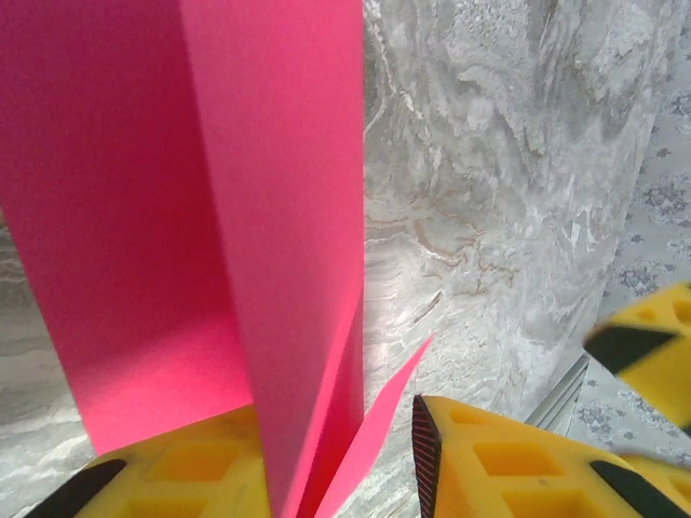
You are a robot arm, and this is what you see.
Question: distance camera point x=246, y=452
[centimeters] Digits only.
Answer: 6.5

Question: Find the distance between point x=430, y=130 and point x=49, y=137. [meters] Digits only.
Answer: 0.128

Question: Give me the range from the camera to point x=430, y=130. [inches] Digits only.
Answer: 6.5

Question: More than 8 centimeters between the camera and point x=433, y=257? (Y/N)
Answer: Y

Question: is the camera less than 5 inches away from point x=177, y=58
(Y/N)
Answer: Y

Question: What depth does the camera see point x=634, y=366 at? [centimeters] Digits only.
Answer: 14.6

